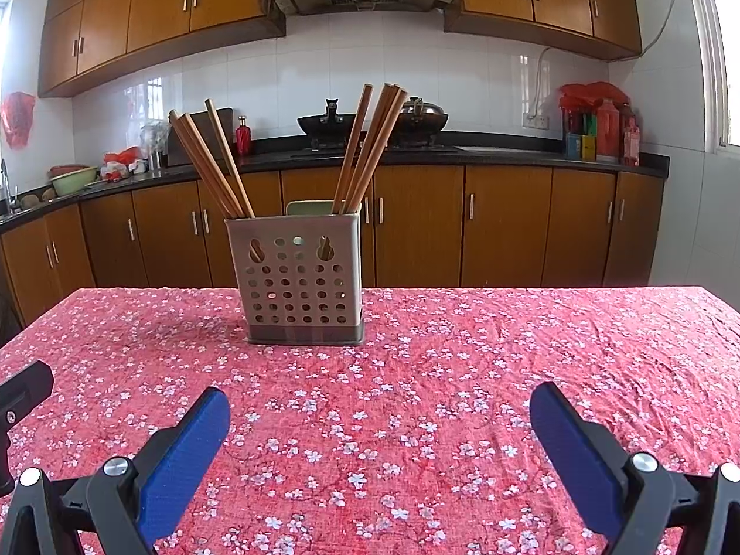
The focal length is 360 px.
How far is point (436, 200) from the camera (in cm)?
145.4
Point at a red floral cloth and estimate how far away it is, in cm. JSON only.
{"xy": [379, 507], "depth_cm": 20.0}
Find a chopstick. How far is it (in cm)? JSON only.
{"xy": [350, 158], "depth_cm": 28.4}
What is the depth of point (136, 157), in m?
1.730
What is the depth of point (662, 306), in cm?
44.5
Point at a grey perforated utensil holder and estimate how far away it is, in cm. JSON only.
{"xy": [298, 264], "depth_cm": 34.5}
